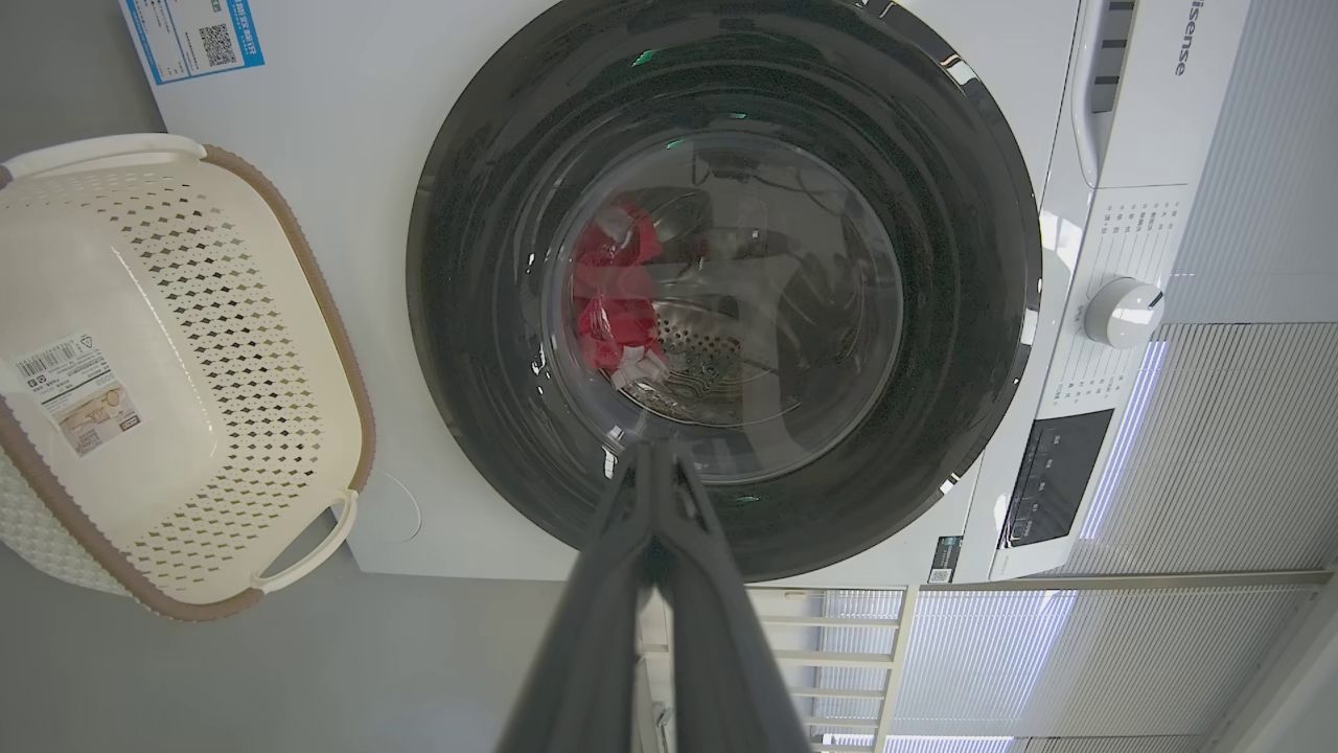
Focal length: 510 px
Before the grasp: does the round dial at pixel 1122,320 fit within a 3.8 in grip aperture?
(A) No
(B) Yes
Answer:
(B) Yes
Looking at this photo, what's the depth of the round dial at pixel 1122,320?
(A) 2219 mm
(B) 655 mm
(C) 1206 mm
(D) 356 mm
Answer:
(D) 356 mm
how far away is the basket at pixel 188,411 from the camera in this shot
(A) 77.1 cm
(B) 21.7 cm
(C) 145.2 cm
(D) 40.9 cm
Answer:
(D) 40.9 cm
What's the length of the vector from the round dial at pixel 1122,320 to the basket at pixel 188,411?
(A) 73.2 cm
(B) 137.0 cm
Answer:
(A) 73.2 cm
